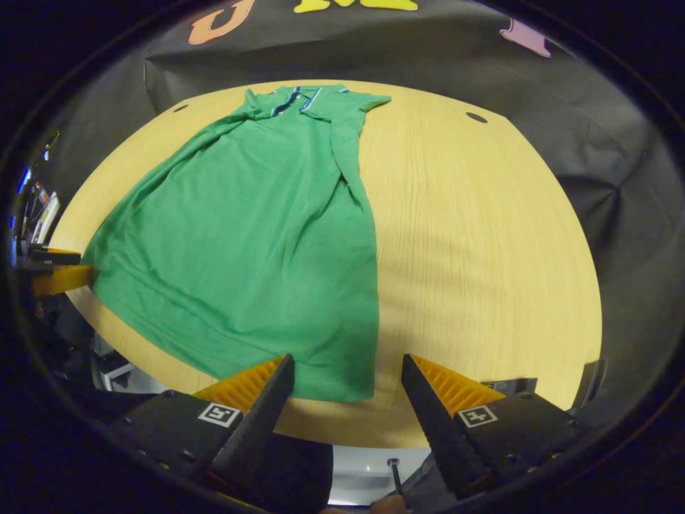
What's the camera's distance to the spot at pixel (265, 104) (inches)? Round it. Approximately 12 in.
For the spot at pixel (334, 432) and the spot at pixel (518, 276), which is farther from the camera? The spot at pixel (518, 276).
The spot at pixel (315, 376) and the spot at pixel (345, 193): how much farther off is the second one (inches)? Round it. Approximately 3 in.
Quick one: depth of the spot at pixel (176, 376) (inches)? Round it. Approximately 5 in.
In this picture, how far from the camera is the spot at pixel (299, 385) (inches)? Round it. Approximately 5 in.
need distance the spot at pixel (299, 385) to the spot at pixel (334, 432)
Measure in inches. Round it. Approximately 2 in.
